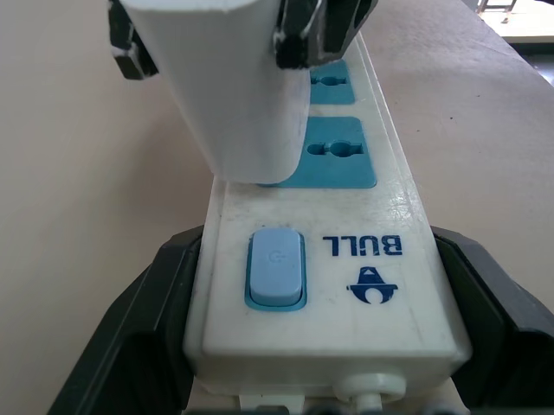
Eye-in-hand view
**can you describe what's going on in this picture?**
a white power strip with blue sockets and a blue switch lies on a pale surface, seen from close up. dark gripper parts show on both sides of it, and a smooth white object sits over part of the strip. there's a brighter area in the top right corner.

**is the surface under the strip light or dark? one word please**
light

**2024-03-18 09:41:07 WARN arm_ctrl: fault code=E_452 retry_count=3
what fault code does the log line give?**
the fault code is E_452.

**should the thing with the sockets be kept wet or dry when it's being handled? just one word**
dry

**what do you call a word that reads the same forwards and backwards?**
a palindrome

**Kindly provide the distance between the point at (234, 95) and the power strip at (346, 285).**
Approx. 46mm.

